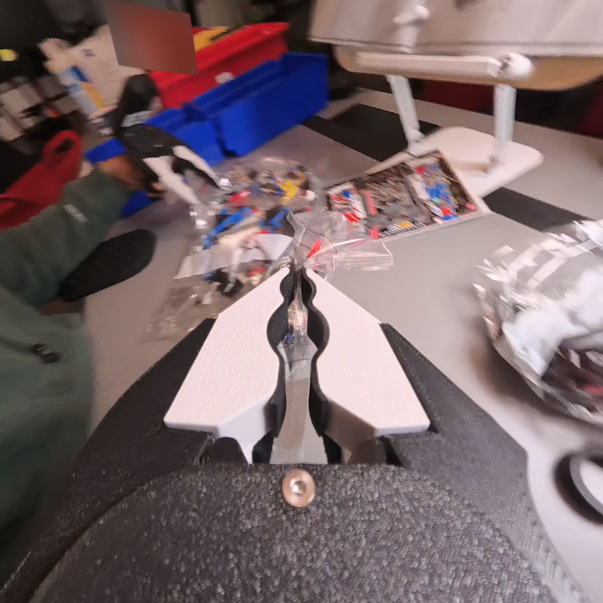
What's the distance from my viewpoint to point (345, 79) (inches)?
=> Approximately 27.1 inches.
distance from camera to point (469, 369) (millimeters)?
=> Maybe 251 millimeters.
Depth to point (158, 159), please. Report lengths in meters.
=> 0.436 meters, roughly.
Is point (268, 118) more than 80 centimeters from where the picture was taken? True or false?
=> false
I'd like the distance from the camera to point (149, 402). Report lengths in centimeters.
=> Estimated at 6.9 centimeters.
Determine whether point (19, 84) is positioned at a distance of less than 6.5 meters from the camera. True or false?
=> true
